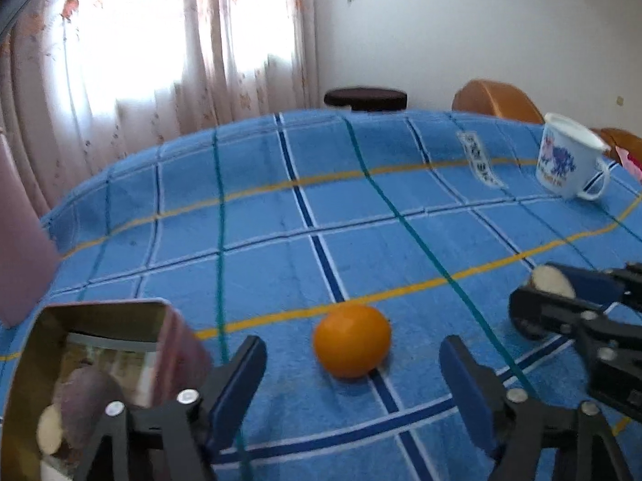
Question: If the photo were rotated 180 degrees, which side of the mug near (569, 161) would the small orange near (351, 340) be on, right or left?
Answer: right

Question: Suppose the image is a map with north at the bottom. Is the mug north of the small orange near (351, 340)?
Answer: no

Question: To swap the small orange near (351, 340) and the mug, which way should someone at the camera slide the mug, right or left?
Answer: left

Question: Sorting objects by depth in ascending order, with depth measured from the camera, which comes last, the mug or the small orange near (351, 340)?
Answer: the mug

